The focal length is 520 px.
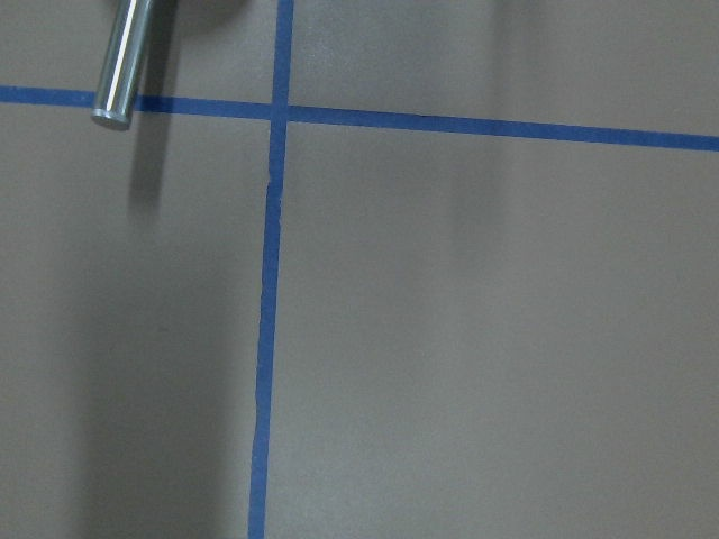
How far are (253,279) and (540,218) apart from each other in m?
0.187

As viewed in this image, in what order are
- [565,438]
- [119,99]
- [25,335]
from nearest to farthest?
1. [119,99]
2. [25,335]
3. [565,438]

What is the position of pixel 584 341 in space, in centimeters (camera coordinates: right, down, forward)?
(14.4, 4.8, 33.5)

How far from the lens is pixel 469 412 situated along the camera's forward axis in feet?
1.081

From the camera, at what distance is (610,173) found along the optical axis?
0.337 meters

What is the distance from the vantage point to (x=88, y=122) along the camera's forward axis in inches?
12.41

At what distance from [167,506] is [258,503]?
5.5cm

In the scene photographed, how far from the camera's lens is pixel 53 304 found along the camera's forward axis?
0.313 meters

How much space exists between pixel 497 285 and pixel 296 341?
0.132 m

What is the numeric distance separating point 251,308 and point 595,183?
0.770 ft

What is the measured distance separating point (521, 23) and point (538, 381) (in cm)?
23.1

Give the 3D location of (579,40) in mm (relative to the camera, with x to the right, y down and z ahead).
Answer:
(142, -148, 337)

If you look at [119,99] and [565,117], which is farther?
[565,117]

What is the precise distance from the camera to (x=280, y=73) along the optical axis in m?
0.324

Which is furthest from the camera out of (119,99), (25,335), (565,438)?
(565,438)

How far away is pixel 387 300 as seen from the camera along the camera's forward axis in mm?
327

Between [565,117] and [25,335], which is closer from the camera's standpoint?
[25,335]

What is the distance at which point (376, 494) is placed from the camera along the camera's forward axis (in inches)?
12.79

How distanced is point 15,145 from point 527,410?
1.168 feet

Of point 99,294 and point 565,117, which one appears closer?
point 99,294

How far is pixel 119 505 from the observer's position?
0.314m

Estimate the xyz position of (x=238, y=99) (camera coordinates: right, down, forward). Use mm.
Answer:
(-76, -104, 322)

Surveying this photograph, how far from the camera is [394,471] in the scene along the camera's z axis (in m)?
0.326
